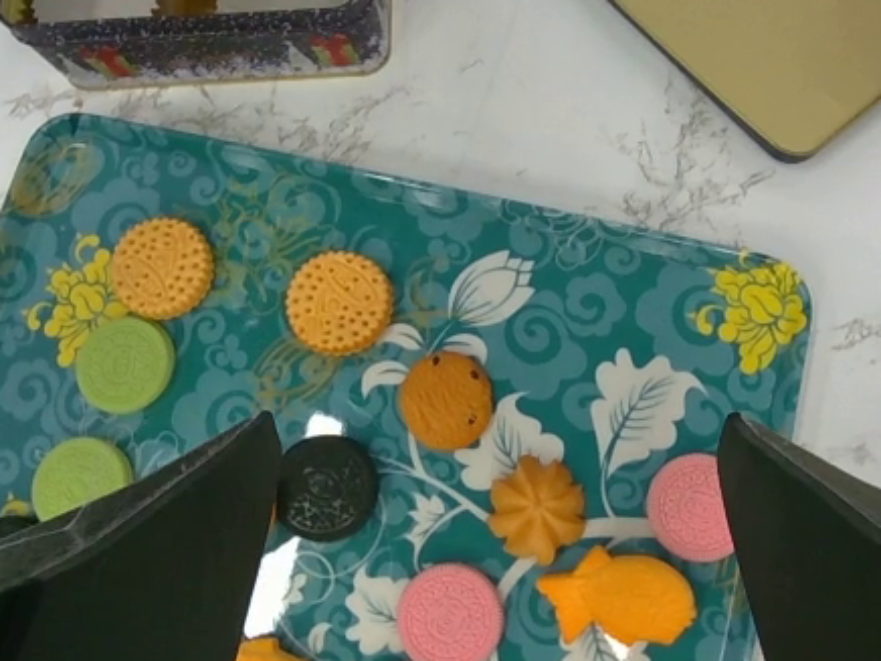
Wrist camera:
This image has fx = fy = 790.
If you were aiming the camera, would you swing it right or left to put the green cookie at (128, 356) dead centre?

left

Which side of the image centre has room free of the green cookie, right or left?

right

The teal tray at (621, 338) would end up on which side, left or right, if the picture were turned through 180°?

left

